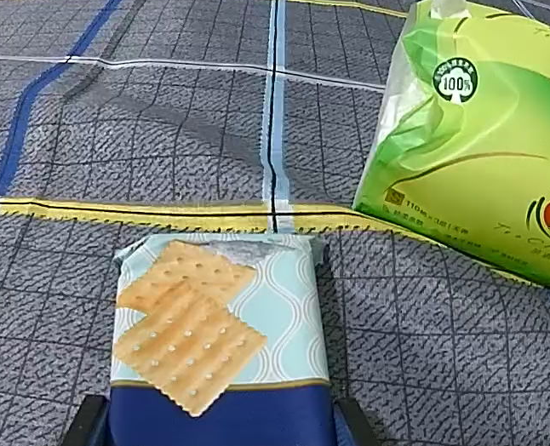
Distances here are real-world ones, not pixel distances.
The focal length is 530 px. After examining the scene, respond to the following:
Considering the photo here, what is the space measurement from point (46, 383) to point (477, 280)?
0.127 meters

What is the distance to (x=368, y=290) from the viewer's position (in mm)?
148

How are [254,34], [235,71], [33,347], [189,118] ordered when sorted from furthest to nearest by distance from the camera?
[254,34]
[235,71]
[189,118]
[33,347]

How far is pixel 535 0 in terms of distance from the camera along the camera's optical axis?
0.412 metres

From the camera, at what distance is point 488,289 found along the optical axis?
149mm

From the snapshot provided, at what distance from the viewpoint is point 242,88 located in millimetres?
231

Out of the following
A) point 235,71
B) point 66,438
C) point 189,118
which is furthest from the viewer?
point 235,71

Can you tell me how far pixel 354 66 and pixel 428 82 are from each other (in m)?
0.112

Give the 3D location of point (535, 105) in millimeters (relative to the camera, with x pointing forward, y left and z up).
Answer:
(141, -79, 36)

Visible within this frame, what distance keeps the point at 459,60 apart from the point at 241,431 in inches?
4.92

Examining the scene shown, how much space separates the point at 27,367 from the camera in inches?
4.91

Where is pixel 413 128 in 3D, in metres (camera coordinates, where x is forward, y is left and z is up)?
(0.150, -0.041, 0.028)

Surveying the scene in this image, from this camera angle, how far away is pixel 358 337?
0.459 ft

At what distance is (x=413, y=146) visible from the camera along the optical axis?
15.0cm

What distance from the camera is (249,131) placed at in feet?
0.683

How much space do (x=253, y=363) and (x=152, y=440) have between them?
1.16 inches

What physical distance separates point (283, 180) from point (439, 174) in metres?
0.060

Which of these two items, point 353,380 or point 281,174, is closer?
point 353,380

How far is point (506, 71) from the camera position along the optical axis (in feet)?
0.480

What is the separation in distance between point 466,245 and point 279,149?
0.081 meters

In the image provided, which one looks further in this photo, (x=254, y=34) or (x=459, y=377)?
(x=254, y=34)

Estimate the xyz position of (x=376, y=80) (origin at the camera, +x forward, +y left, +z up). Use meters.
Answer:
(0.251, -0.051, 0.071)
